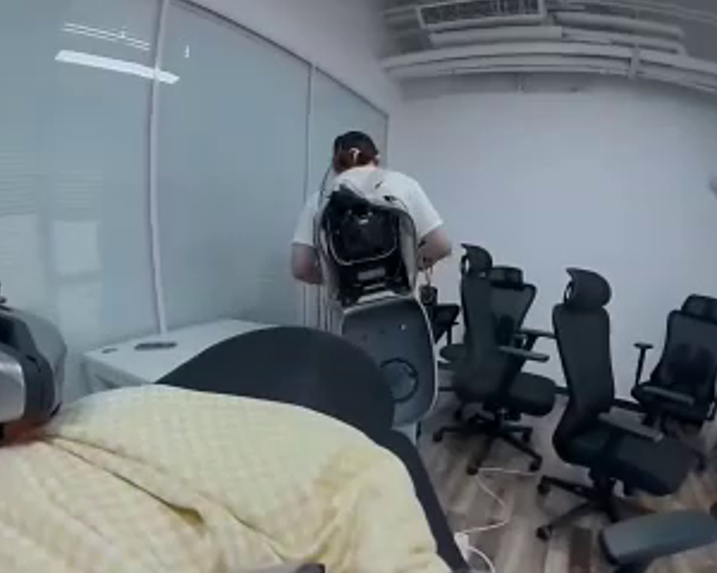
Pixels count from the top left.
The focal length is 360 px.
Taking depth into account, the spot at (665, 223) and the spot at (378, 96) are 9.1 ft apart.
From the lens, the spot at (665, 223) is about 8.4 ft away.
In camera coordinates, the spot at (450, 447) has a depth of 7.0 ft.
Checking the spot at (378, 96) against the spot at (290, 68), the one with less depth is the spot at (290, 68).
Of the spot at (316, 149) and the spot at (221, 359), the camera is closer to the spot at (221, 359).
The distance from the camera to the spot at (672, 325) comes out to 7.6 ft.
